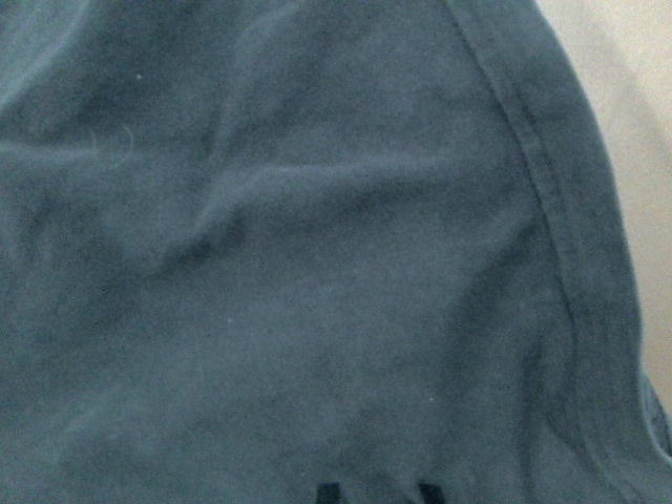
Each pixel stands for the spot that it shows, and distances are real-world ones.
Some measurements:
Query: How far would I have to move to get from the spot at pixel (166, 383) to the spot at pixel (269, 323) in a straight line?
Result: roughly 4.0 cm
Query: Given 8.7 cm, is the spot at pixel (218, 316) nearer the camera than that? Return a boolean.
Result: false
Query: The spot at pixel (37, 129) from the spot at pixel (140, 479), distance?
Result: roughly 12.2 cm
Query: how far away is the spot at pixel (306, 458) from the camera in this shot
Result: roughly 15.0 cm
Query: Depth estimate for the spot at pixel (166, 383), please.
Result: roughly 15.8 cm
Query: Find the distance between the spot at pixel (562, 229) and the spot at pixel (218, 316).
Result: roughly 11.0 cm
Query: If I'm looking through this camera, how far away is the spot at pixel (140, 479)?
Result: roughly 15.4 cm
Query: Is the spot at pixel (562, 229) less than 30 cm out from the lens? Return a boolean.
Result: true
